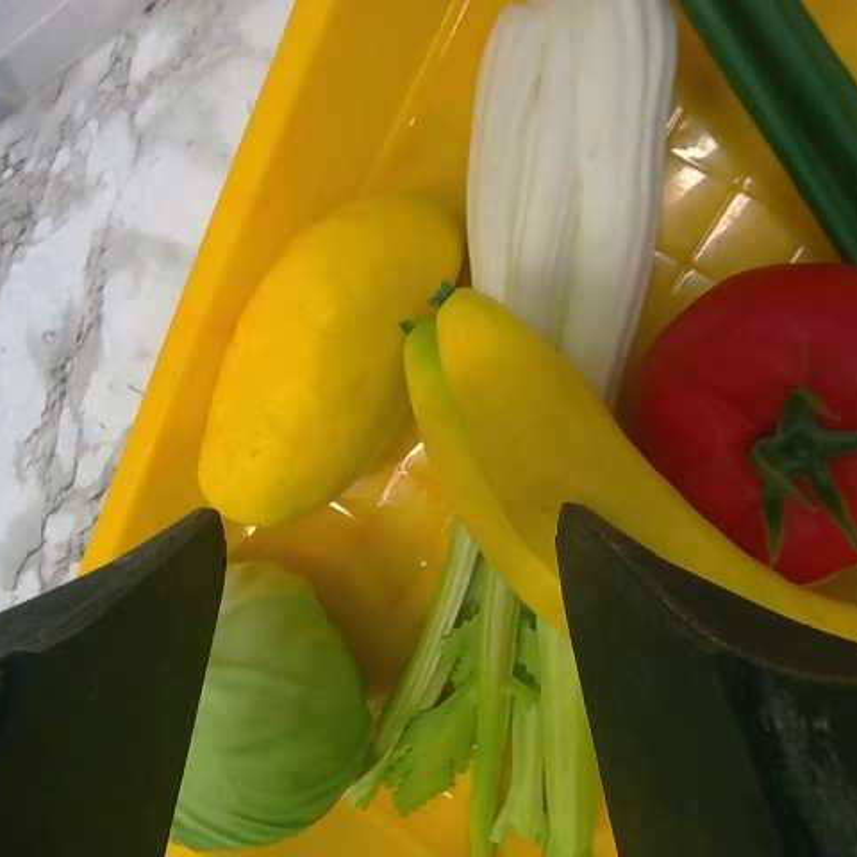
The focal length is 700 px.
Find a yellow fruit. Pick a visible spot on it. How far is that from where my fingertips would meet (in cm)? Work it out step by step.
Where the fingertips would meet: at (388, 525), depth ≈ 14.9 cm
Yellow fruit: at (315, 349), depth ≈ 20.4 cm
Ahead = object depth - fingertip depth = 20.4 - 14.9 = 5.5 cm
Right of the fingertips ≈ -2.4 cm
Down from the fingertips ≈ -4.4 cm
Total distance = sqrt(ahead^2 + right^2 + down^2) = sqrt(5.5^2 + (-2.4)^2 + (-4.4)^2) = 7.4 cm
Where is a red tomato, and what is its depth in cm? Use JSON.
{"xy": [806, 411], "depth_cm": 15.8}
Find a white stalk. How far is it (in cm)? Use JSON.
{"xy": [574, 161], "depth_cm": 18.2}
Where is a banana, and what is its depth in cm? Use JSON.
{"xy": [556, 465], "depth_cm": 15.6}
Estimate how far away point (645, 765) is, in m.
0.094
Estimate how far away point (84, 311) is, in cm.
30.0
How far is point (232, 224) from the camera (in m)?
0.200
